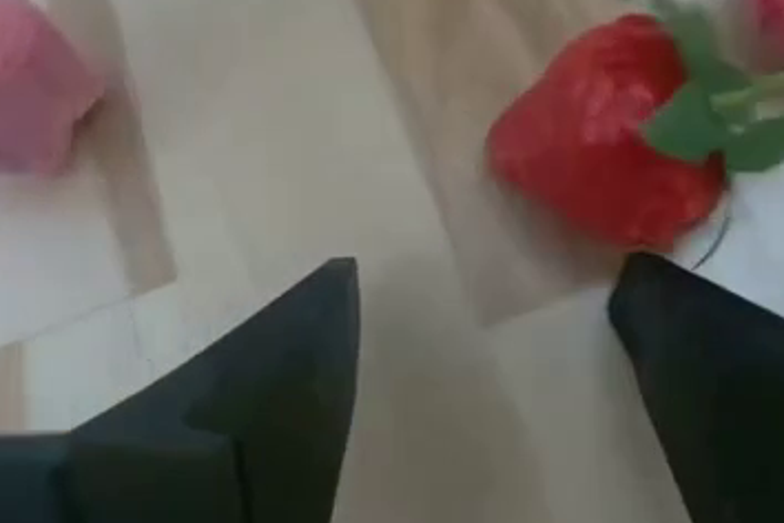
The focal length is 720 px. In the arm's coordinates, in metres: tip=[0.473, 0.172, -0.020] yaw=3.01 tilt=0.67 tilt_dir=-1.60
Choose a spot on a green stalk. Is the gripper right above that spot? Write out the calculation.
Green stalk: at (734, 105)
Spot straight below the gripper: (496, 279)
Gap right in the picture ≈ 0.030 m
Gap up in the picture ≈ 0.019 m
Picture right, in the arm's axes = (cos(yaw), sin(yaw)) = (cos(3.01), sin(3.01)) = (-0.991, 0.131)
Picture up, in the arm's axes = (-sin(yaw), cos(yaw)) = (-0.131, -0.991)
Move = gap right · picture right + gap up · picture up = 0.030 · (-0.991, 0.131) + 0.019 · (-0.131, -0.991) = (-0.032, -0.015) m
New position = tip + move = (0.473, 0.172) + (-0.032, -0.015) = (0.441, 0.157) m
Distance to move = √((-0.032)² + (-0.015)²) = 0.035 m
Lined up (within 0.02 m)? 0.035 ≥ 0.02, so no
